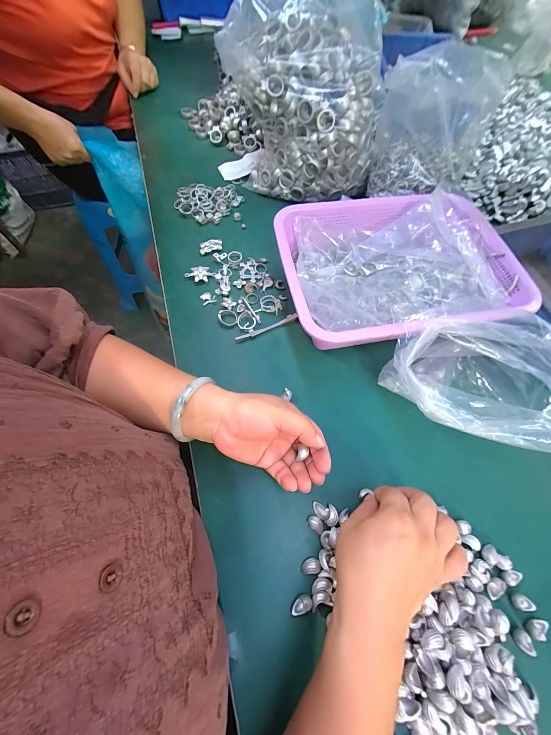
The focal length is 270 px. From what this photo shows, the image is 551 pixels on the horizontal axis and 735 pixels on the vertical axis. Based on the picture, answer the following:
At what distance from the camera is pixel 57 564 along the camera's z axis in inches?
5.31

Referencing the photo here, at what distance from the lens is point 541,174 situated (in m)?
0.485

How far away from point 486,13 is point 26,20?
1.277 m

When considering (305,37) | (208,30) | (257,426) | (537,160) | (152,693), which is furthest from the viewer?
(208,30)

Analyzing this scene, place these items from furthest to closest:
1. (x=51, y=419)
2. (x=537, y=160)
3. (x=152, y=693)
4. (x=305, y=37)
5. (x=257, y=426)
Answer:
1. (x=537, y=160)
2. (x=305, y=37)
3. (x=257, y=426)
4. (x=51, y=419)
5. (x=152, y=693)

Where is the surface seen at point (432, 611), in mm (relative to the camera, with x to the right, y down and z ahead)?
(136, 211, 231)

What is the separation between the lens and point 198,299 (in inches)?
15.31

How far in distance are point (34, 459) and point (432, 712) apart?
0.342m

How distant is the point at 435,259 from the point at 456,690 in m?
0.435

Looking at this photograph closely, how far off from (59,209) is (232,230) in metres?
1.525

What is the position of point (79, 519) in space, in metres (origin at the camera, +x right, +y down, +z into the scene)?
(-0.109, 0.084, 0.148)

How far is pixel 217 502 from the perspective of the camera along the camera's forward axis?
0.930 feet

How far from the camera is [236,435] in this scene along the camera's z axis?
24.7cm

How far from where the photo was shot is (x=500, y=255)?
0.355 metres

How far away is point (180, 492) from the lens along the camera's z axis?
0.223 metres

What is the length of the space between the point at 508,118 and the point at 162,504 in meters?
1.003

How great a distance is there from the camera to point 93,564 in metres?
0.145

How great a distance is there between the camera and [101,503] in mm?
160

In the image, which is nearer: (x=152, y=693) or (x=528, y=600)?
(x=152, y=693)

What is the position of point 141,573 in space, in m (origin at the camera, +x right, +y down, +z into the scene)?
(-0.080, 0.123, 0.160)

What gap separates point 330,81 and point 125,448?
0.517 m

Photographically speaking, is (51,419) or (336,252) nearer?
(51,419)

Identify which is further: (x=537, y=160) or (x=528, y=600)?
(x=537, y=160)
